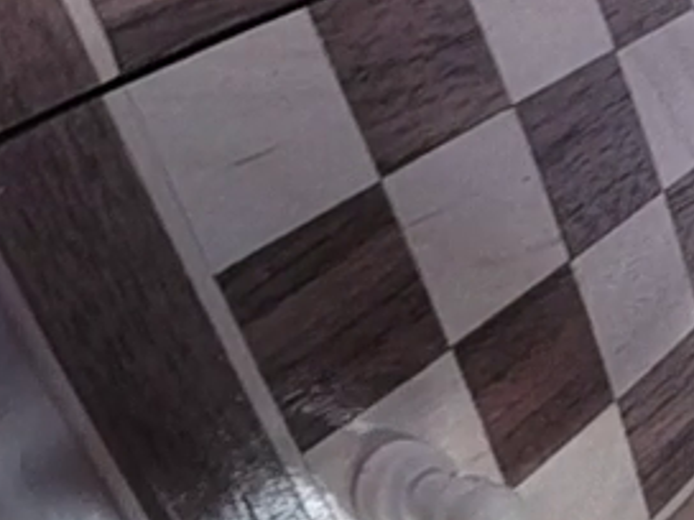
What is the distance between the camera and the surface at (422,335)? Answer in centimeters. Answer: around 14.1 centimeters
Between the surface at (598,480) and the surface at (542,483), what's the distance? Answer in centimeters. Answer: around 1.5 centimeters
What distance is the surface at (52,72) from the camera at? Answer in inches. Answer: around 4.3 inches
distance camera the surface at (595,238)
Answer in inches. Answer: around 6.4 inches
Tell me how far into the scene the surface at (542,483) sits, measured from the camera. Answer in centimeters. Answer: around 15.6 centimeters
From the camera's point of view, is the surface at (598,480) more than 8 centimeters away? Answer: yes
